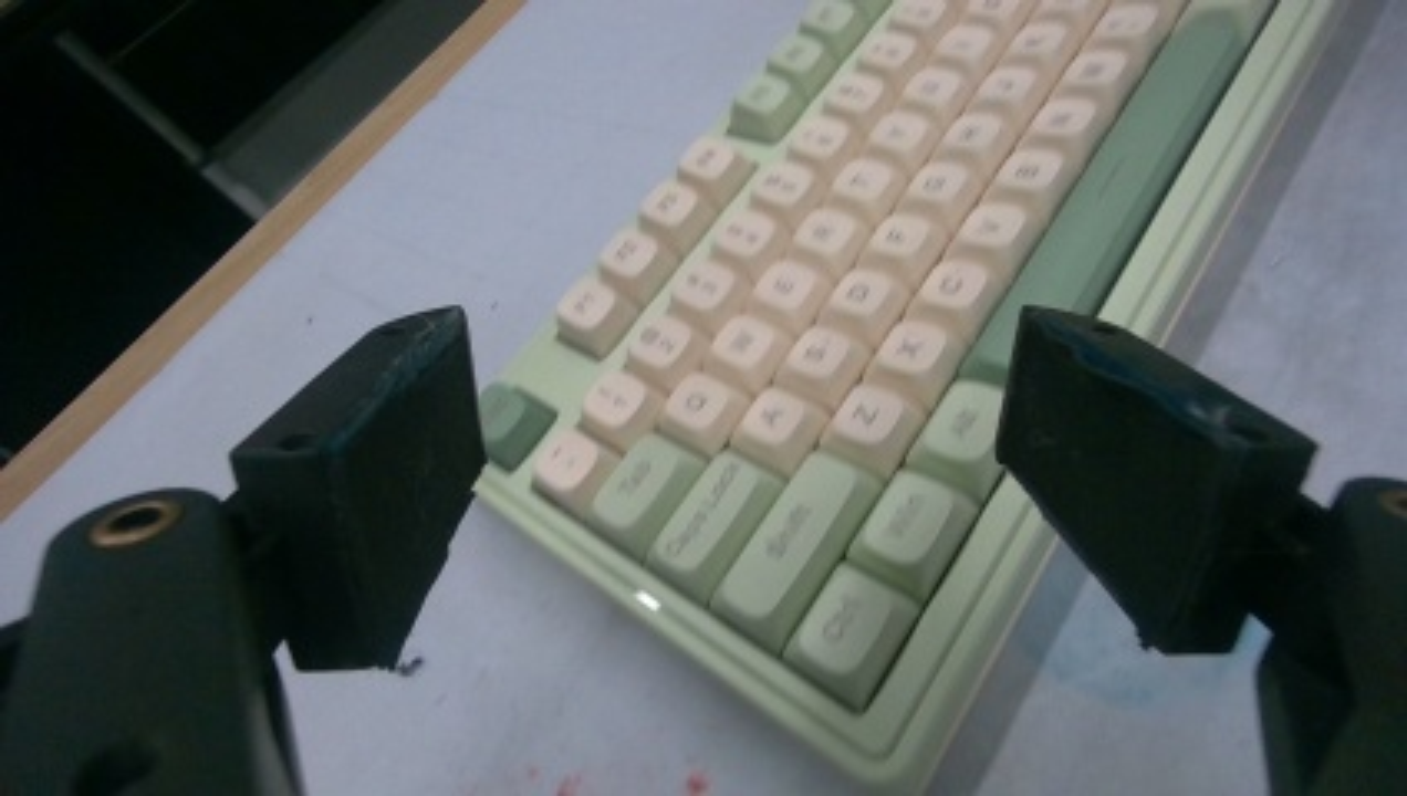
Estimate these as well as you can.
- Would a line sliding down from the top of the photo reach the green space bar before the Ctrl key @ 851,631?
[a] no [b] yes
- b
- Which side of the photo, bottom or top, should a crop start from so that the green space bar disappears before the Shift key @ 768,588?
[a] bottom [b] top
- b
- In image pixels, stepping by dx = x of the Shift key @ 768,588 minus x of the green space bar moves you which way, left or right?
[a] right [b] left
- b
- Is it wrong to say that the Shift key @ 768,588 sits right of the green space bar from the camera's point of view?
[a] no [b] yes
- b
- If a spotlight crossed the photo starting at the left edge, would it light the keyboard @ 973,157 before or after lighting the centre?
[a] after [b] before
- a
